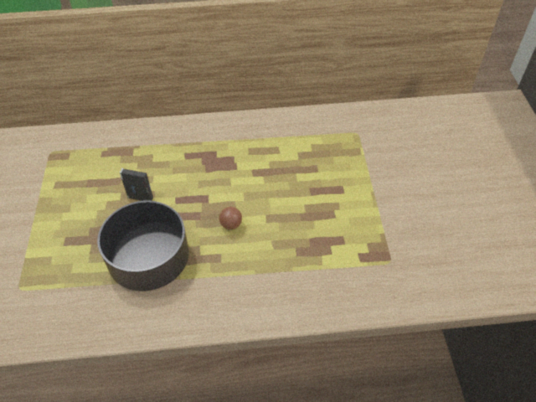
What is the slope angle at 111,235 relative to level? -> 88°
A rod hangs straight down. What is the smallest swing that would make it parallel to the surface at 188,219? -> 90°
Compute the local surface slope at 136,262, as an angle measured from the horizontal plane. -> 0°
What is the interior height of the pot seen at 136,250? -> 5.5 centimeters
